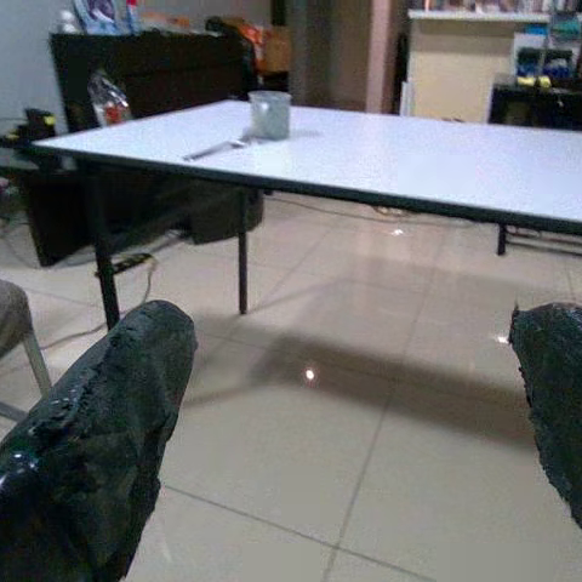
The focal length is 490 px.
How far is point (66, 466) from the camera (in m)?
0.060
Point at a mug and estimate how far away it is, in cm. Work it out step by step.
Pixel: (269, 106)
Endpoints: (251, 115), (289, 115)
Apparent size = 289 − 251 = 38 px
Actual size ≈ 7.1 cm
Depth = focal length × actual size / apparent size = 490 × 7.1 / 38 = 91.6 cm
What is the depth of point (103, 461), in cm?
6.5
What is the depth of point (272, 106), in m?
0.920
